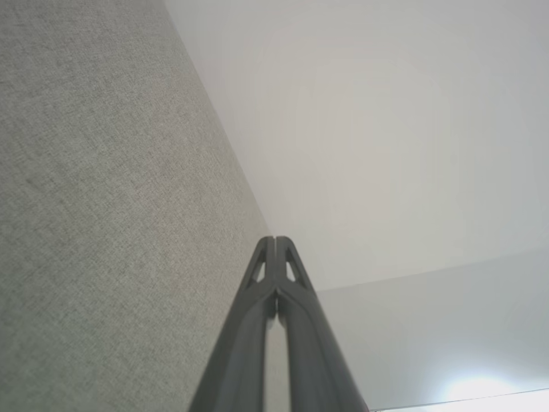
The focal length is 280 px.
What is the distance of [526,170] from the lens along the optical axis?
19.20 inches

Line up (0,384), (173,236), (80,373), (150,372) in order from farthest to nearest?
1. (173,236)
2. (150,372)
3. (80,373)
4. (0,384)

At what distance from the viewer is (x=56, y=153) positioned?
15.5cm

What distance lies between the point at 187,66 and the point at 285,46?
0.175 meters

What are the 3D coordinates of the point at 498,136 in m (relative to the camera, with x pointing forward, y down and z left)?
(0.465, -0.119, -0.383)

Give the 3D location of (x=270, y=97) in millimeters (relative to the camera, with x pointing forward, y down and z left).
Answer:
(491, -187, 7)

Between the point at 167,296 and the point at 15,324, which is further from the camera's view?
the point at 167,296

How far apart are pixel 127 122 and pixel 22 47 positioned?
2.82 inches

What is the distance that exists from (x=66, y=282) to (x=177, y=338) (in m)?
0.090

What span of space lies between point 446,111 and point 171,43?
432mm

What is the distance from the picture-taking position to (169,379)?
185mm

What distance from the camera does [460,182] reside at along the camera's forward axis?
52.6 cm

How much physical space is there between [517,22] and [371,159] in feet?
0.927

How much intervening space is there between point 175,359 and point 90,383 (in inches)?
2.42

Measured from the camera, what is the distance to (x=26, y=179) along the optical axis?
5.39 inches

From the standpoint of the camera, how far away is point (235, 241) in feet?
1.067

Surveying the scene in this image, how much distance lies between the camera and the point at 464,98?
1.472 ft

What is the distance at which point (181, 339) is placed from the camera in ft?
0.669

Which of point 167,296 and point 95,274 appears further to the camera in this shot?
point 167,296

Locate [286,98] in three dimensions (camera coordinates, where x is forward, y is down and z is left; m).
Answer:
(0.489, -0.186, -0.020)

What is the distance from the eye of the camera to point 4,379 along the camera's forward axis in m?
0.110

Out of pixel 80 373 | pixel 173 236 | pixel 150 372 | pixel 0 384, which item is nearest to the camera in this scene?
pixel 0 384

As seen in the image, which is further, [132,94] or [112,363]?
[132,94]
